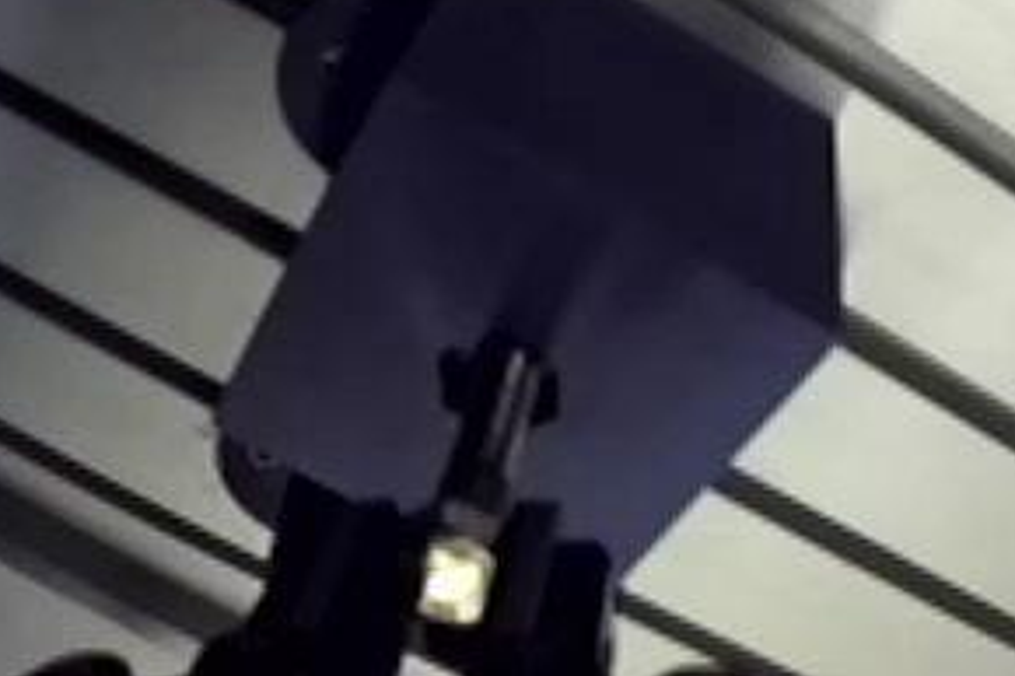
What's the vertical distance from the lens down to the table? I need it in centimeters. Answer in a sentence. The camera is at 22.8cm.
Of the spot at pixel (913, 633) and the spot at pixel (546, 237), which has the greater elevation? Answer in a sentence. It's the spot at pixel (546, 237).
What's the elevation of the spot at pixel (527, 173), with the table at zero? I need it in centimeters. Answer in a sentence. It's 6.9cm up.
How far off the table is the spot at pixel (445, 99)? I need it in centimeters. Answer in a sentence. Its height is 6.6cm.
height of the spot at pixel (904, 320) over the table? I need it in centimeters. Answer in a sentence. Its height is 0.0cm.
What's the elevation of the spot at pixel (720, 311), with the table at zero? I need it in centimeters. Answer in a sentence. Its height is 7.0cm.
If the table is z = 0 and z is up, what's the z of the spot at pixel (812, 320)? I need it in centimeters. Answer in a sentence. Its height is 6.9cm.
